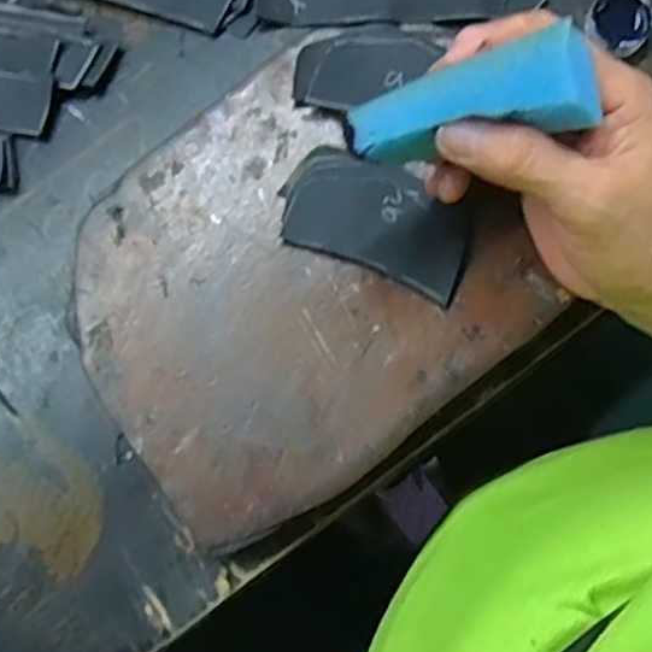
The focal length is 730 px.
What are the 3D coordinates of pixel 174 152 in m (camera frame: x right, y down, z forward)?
(-0.070, -0.080, 0.337)

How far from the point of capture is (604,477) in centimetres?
33.3

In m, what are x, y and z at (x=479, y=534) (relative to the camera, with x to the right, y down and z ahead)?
(0.070, 0.095, 0.336)

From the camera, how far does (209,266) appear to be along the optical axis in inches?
12.89

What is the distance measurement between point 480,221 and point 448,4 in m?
0.120

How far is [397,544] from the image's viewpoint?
1.739 ft

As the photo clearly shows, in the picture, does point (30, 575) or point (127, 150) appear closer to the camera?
point (30, 575)

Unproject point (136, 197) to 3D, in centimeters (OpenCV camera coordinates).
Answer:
(-8.6, -5.9, 33.3)

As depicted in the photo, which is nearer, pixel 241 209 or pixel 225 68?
pixel 241 209

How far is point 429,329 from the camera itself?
31.8cm

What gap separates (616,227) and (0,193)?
0.281 metres

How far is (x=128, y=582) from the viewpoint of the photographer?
1.066 feet

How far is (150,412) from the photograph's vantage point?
0.317 meters

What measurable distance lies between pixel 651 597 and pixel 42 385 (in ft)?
0.871

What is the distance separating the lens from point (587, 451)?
36.3cm

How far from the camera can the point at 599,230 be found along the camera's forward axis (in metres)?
0.248

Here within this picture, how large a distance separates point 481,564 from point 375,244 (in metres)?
0.148

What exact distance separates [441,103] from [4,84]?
22.8 centimetres

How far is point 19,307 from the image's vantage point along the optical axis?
348 millimetres

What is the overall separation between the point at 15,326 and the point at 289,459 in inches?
5.75

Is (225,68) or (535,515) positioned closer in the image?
(535,515)
